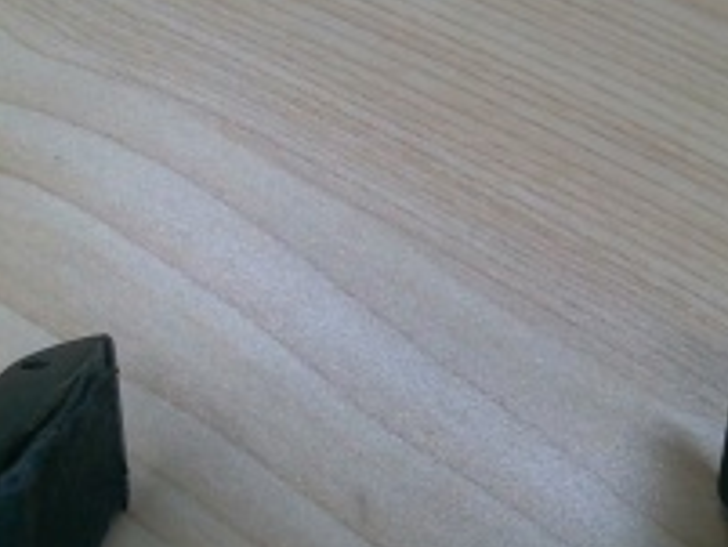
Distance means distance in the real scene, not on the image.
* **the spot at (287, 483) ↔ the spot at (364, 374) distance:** 0.7 inches
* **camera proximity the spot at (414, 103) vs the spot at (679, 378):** the spot at (679, 378)
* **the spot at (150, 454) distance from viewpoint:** 4.1 inches
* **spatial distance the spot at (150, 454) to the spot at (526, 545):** 2.0 inches
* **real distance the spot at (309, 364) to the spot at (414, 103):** 2.1 inches
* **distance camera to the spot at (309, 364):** 4.4 inches
